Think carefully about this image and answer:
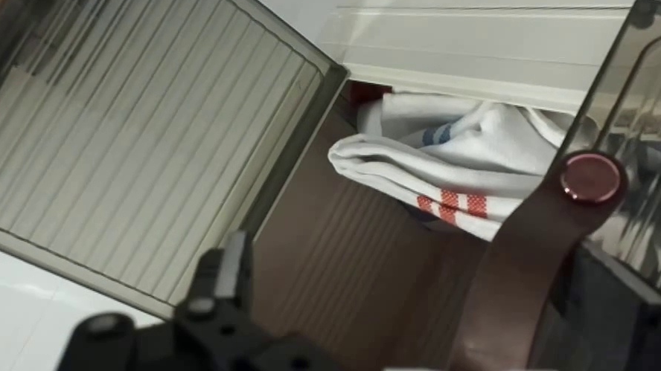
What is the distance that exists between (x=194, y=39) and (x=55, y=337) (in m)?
1.08

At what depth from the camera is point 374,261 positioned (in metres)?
0.50

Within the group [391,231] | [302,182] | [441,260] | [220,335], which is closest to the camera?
[220,335]

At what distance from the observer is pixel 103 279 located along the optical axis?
32.7 centimetres

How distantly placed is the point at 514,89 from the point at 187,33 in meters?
0.20

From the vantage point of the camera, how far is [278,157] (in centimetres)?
36.7

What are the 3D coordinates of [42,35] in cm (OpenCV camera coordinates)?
(-16.1, -8.4, 29.7)

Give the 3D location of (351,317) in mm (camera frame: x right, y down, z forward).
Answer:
(19, 121, 501)

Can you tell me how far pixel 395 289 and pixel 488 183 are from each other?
0.836ft

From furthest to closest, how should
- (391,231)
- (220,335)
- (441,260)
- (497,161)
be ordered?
(441,260) > (391,231) > (497,161) > (220,335)

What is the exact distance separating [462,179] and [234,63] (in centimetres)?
16.1

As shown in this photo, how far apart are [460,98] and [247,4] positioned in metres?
0.15

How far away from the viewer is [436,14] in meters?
0.32

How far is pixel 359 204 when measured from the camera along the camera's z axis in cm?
47.6

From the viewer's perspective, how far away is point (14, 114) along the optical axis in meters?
0.30

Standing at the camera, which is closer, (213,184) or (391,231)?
(213,184)

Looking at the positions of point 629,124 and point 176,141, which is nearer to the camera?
point 629,124

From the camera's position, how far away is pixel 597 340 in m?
0.14

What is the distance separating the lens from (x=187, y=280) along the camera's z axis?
13.79 inches

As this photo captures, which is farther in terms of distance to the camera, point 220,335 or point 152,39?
point 152,39

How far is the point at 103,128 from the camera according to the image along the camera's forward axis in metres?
0.32

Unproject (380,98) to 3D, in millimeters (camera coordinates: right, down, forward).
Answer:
(34, -61, 385)

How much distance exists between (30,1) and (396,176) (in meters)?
0.23
